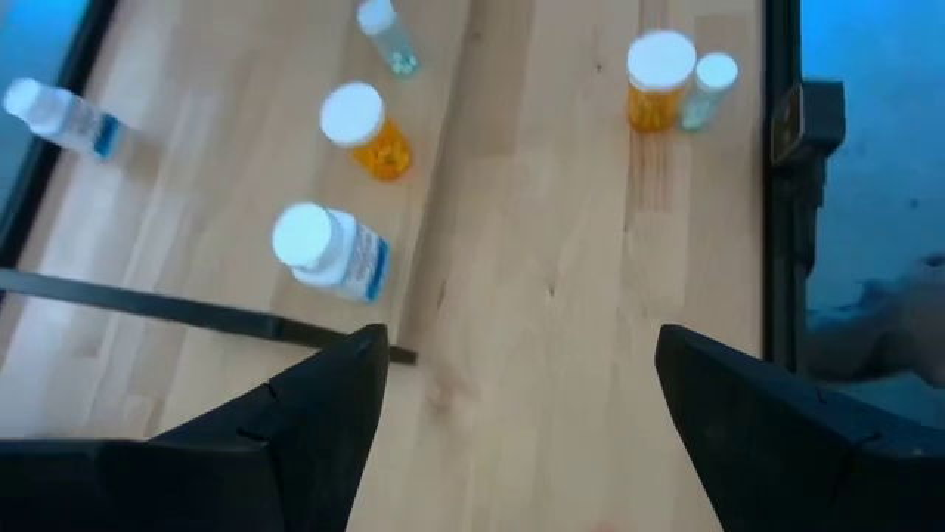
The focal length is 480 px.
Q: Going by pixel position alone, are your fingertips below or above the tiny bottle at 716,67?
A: below
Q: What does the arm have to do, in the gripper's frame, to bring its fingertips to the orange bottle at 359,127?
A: 8.8 centimetres to the left, 3.7 centimetres up and 23.2 centimetres forward
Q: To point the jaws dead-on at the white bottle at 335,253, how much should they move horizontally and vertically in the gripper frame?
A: 9.6 centimetres to the left and 3.4 centimetres down
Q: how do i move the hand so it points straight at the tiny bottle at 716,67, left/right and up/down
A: 15.2 centimetres to the right and 7.5 centimetres up
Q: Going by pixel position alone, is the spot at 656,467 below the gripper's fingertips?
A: yes
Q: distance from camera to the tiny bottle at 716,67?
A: 32.1 centimetres
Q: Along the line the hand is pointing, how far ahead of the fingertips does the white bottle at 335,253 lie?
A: 18.0 centimetres
